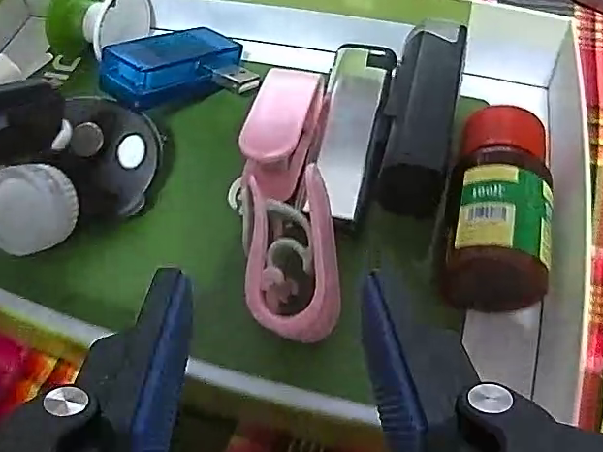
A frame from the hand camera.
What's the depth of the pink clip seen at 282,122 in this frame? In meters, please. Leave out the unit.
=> 0.177
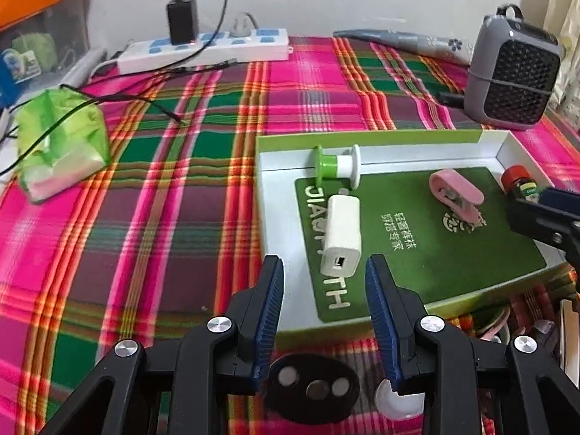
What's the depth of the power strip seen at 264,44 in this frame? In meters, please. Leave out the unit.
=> 0.391
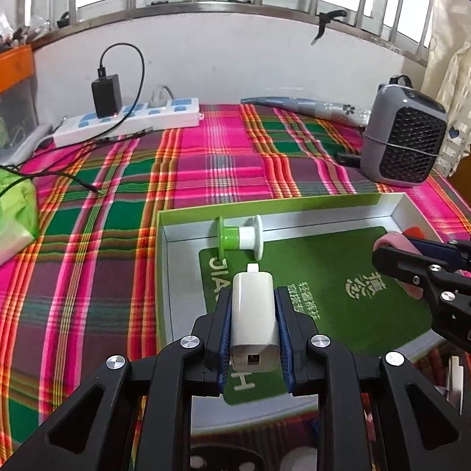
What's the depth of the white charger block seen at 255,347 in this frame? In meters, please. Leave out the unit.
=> 0.090
